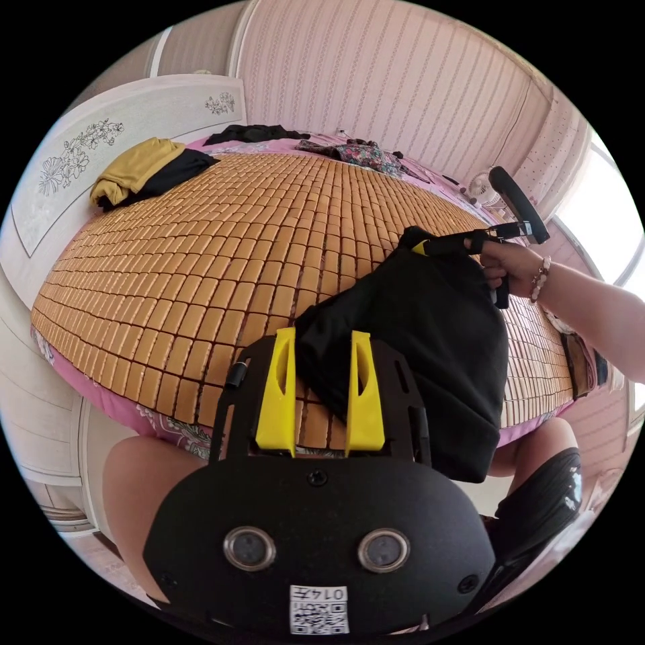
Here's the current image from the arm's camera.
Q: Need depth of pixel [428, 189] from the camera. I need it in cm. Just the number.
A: 59.1
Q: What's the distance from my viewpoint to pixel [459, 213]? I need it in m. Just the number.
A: 0.522
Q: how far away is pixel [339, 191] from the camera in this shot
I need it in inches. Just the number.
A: 14.2
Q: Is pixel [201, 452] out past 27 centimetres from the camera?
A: No.
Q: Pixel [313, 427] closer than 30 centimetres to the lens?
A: Yes.
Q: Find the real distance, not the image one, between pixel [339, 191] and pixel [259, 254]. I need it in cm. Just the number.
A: 27.9
